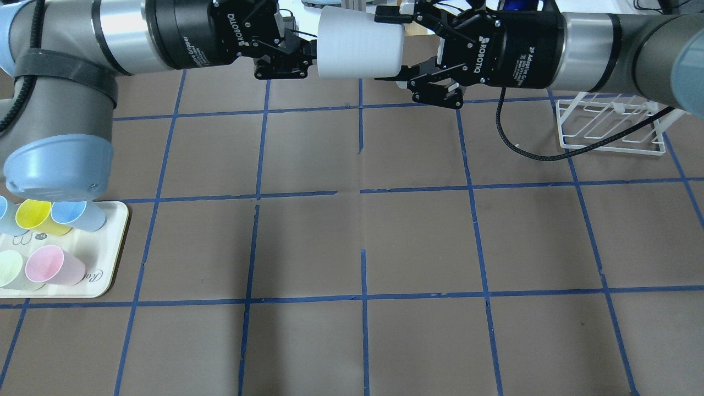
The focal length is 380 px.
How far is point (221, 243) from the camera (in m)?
0.852
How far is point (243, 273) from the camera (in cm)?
82.3
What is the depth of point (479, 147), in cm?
91.3
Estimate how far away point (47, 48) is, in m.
0.332
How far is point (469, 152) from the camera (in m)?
0.910
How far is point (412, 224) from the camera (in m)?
0.843
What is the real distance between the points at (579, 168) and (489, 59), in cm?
61.3
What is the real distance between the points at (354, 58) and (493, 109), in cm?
66.7
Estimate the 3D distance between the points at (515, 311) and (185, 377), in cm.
65.3
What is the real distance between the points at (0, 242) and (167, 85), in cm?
53.3
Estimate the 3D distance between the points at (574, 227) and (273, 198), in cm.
66.7
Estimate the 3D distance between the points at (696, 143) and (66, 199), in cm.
119.0
